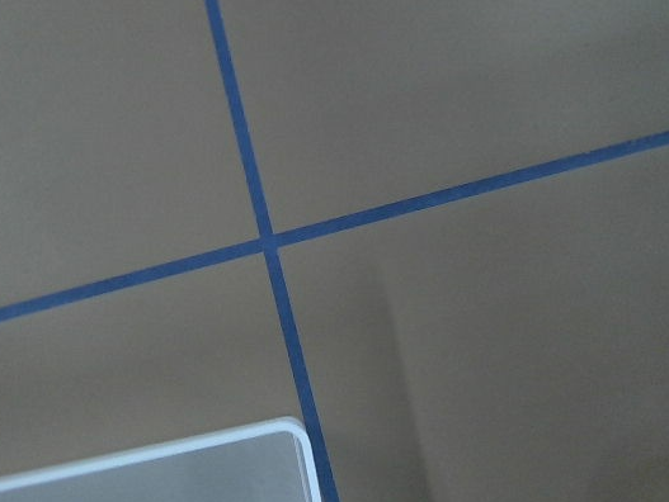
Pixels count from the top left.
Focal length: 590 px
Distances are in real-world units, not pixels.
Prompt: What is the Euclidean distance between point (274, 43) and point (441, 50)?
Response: About 12.2 centimeters

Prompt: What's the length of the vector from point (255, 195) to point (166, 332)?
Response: About 11.5 centimeters

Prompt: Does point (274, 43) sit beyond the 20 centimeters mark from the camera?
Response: Yep

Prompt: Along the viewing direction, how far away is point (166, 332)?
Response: About 40.7 centimeters

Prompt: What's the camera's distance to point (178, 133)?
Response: About 42.8 centimeters

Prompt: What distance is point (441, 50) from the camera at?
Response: About 43.7 centimeters

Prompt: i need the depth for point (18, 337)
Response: About 40.5 centimeters

